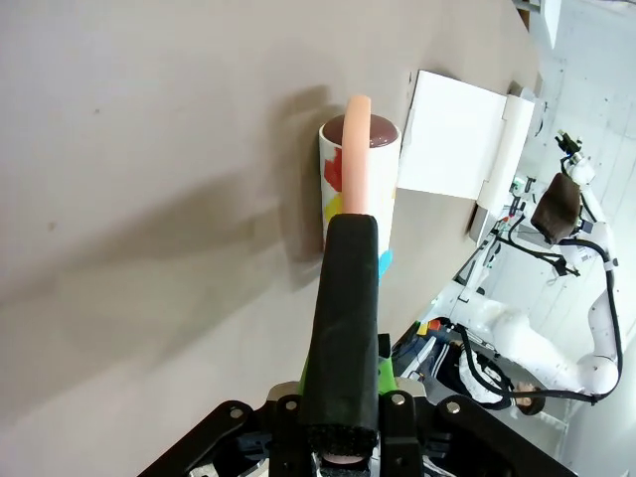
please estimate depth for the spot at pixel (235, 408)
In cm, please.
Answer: Approximately 9.5 centimeters.
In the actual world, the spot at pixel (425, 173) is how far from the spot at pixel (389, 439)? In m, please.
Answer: That's roughly 0.257 meters.
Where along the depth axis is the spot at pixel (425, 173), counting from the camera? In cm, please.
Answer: I'd estimate 30.0 centimeters.
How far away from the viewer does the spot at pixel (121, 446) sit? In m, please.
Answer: That's 0.167 meters.
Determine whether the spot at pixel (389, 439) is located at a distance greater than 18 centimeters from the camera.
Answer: Nope
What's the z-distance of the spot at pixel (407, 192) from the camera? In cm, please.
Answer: I'd say 34.4 centimeters.
